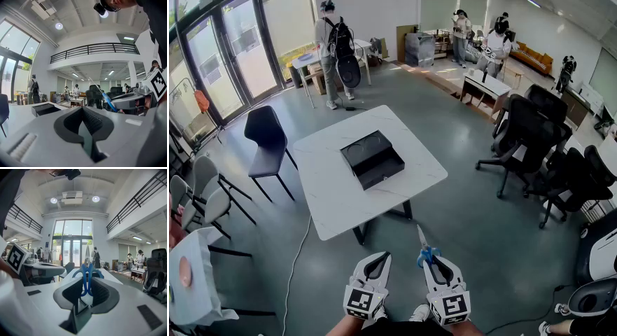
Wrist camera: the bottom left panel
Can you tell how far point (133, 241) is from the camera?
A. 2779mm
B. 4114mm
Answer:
B
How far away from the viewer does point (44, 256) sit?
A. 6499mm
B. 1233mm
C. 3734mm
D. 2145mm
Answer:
C
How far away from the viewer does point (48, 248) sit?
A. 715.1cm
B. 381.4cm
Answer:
B
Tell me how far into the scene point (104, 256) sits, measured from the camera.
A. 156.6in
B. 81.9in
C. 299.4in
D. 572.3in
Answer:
A
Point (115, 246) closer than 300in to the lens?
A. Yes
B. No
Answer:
A
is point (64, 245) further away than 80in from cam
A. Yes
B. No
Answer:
A
